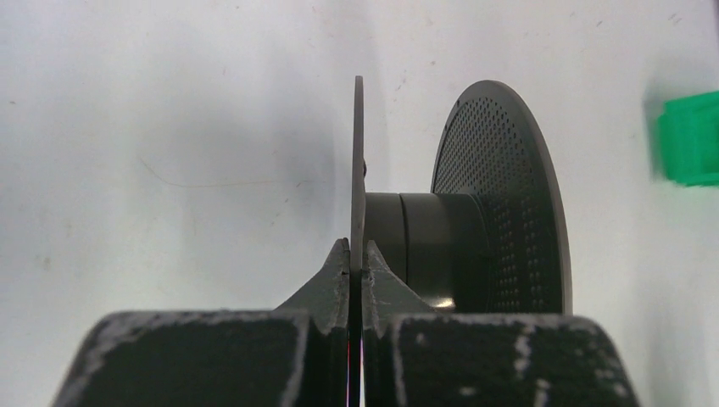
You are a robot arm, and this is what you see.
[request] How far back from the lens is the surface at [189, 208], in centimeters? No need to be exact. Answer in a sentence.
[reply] The distance from the camera to the surface at [189, 208] is 32 centimeters.
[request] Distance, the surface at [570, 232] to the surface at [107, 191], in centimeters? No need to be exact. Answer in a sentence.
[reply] The real-world distance between the surface at [570, 232] and the surface at [107, 191] is approximately 50 centimeters.
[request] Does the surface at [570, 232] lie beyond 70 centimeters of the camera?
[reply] no
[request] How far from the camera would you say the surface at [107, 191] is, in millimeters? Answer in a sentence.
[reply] The distance between the lens and the surface at [107, 191] is 299 millimeters.
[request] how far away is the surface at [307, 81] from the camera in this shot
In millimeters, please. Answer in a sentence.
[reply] The surface at [307, 81] lies at roughly 370 millimeters from the camera.
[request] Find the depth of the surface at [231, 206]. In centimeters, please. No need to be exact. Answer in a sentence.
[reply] The surface at [231, 206] sits 33 centimeters from the camera.
